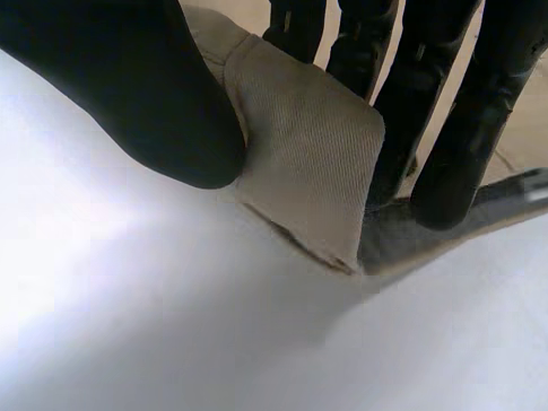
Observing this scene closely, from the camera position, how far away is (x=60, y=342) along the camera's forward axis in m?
0.193

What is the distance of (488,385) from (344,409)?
0.081m

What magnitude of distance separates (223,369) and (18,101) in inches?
6.81

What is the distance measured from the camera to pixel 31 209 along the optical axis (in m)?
0.215

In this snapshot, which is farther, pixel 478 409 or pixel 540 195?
pixel 540 195

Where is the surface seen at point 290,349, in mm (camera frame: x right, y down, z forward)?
(8, 68, 208)

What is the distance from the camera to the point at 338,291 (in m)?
0.225

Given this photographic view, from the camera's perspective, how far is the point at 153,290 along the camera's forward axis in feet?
0.683

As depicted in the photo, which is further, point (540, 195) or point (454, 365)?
point (540, 195)

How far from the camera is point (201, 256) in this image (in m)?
0.220

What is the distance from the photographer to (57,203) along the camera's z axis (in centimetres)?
21.9

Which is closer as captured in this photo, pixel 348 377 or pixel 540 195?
pixel 348 377

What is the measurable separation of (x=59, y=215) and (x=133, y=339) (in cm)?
7.0

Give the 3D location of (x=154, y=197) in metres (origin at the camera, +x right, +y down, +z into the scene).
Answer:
(-0.060, -0.004, 0.229)

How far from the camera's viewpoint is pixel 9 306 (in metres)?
0.196

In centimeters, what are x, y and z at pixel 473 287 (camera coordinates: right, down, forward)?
(11.3, 4.6, 24.4)

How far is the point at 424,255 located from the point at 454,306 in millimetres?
32

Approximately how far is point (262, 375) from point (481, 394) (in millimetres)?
114

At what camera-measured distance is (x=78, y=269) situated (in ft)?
0.679

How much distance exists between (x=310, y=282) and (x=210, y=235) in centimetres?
5.5

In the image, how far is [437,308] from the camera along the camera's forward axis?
0.232m
